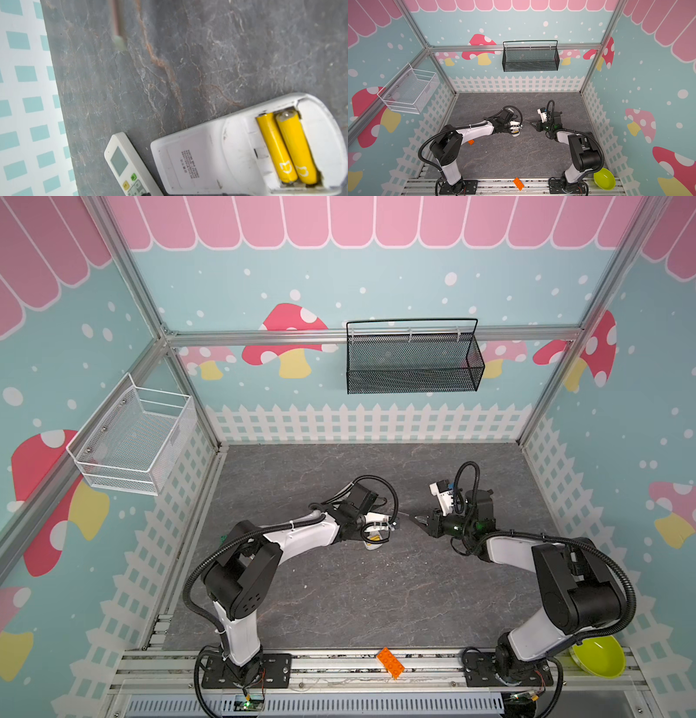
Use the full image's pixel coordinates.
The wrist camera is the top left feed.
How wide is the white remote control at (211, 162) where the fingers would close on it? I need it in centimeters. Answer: 5.9
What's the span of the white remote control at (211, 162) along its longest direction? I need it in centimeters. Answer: 14.8
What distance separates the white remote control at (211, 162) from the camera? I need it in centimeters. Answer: 13.0
